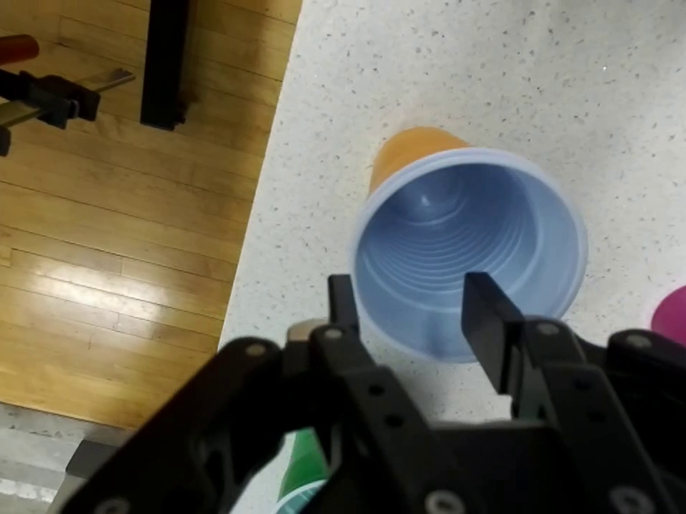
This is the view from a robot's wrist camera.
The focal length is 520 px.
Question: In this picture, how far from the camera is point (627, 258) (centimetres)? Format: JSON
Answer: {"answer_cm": 35.0}

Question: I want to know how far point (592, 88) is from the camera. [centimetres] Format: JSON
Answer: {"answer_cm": 30.5}

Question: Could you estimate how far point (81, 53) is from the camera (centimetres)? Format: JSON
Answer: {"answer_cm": 103.1}

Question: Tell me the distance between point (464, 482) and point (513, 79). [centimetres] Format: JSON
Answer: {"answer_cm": 27.4}

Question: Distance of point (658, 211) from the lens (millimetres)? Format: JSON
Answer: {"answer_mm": 337}

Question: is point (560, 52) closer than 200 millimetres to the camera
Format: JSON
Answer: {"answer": false}

